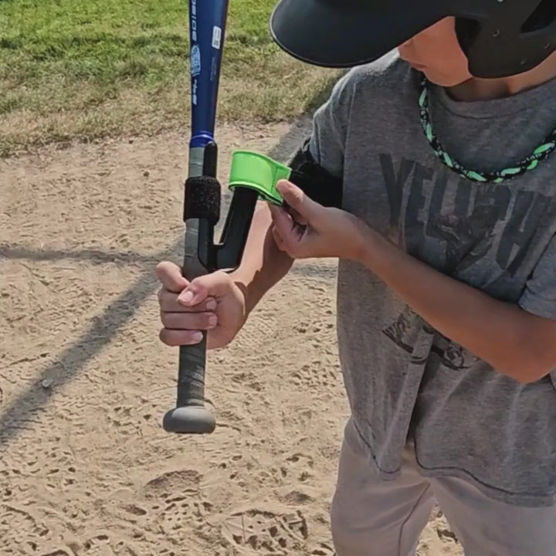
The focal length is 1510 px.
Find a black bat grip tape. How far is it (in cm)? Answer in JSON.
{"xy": [195, 352], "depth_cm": 164.6}
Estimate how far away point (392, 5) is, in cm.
146.2
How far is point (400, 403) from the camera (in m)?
1.777
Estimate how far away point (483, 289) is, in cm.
167.2
